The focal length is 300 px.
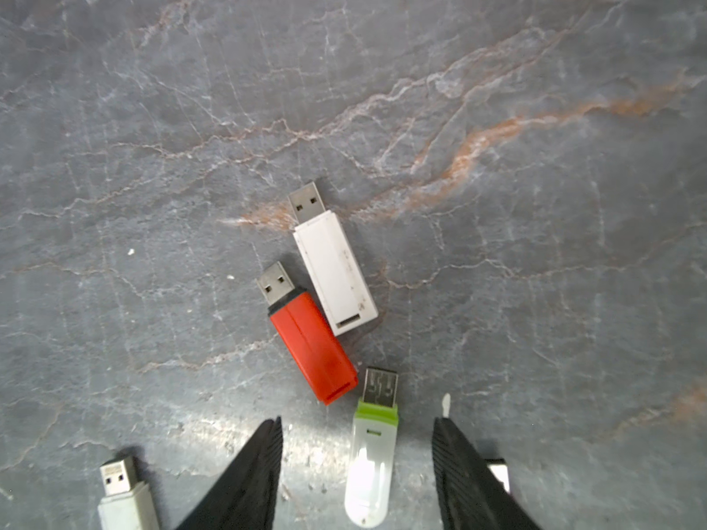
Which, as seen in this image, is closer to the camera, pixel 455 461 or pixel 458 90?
pixel 455 461

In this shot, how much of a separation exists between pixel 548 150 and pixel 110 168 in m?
0.180

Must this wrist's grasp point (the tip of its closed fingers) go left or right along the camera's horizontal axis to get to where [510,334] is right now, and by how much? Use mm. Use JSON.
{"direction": "right", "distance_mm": 57}

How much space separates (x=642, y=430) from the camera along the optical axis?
0.341 feet

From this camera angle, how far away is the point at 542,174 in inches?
4.25

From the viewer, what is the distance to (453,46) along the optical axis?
11.2cm

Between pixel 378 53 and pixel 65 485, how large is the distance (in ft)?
0.724

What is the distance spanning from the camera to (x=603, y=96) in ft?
0.345

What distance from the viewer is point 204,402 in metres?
0.126

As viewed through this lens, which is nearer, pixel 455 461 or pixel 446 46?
pixel 455 461

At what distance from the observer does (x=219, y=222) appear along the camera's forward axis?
0.125m

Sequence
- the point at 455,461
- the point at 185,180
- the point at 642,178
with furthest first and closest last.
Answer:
the point at 185,180, the point at 642,178, the point at 455,461

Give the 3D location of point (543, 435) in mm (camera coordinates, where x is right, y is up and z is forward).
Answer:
(70, -59, 108)

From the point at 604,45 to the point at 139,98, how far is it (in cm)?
18.5

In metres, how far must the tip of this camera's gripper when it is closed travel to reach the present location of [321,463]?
0.037

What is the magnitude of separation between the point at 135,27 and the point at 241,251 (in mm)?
103

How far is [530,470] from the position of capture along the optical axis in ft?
0.357

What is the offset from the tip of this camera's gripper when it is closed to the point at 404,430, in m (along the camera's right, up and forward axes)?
(0.018, -0.010, 0.020)

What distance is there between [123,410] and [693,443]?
221mm

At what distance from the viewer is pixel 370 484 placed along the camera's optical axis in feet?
0.363

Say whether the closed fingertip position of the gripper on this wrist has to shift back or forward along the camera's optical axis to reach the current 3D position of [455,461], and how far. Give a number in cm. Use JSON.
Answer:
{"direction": "back", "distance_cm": 2.0}

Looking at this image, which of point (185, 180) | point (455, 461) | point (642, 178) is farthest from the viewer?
point (185, 180)

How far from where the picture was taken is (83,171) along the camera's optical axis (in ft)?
0.436

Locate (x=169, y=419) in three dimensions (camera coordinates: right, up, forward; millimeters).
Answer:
(-79, -62, 128)

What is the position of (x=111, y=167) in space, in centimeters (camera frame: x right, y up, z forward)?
(-10.6, 4.0, 13.1)

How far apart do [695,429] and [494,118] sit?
124 millimetres
